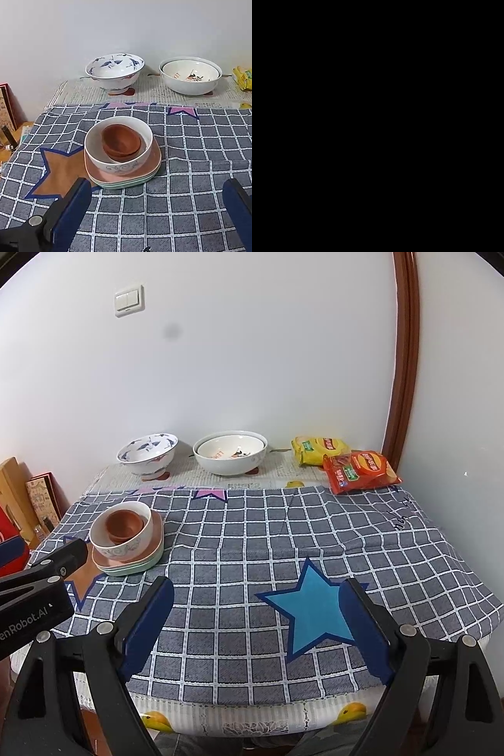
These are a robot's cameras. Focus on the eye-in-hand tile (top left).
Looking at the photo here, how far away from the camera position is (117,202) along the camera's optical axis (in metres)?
0.33

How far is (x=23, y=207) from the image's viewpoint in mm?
319

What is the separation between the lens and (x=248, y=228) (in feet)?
0.22

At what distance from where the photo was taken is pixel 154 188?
33.6 centimetres

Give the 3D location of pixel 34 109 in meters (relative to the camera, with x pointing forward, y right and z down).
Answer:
(0.820, -0.419, -0.074)

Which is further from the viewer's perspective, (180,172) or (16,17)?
(16,17)

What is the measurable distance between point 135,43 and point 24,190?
54.9 centimetres

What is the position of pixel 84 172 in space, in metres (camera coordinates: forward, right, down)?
(0.377, -0.083, 0.091)

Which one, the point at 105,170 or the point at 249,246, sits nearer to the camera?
the point at 249,246

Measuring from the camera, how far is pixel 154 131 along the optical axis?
454 mm

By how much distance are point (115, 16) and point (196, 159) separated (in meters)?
0.51

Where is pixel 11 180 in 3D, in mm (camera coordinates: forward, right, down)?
(355, -248, 111)

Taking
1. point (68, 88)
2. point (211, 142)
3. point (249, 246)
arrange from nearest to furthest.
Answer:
point (249, 246) < point (211, 142) < point (68, 88)

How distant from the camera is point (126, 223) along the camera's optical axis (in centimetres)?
29.1

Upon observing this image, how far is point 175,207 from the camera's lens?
1.006 ft

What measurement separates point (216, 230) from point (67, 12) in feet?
2.38

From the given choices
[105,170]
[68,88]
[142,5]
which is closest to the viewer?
[105,170]

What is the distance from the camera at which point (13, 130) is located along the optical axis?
0.80 metres

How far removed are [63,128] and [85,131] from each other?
0.07 metres

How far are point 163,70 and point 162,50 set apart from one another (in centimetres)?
9.4

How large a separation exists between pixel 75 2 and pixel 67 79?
0.29m

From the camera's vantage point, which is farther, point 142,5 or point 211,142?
point 142,5

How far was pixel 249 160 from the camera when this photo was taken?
1.105 ft
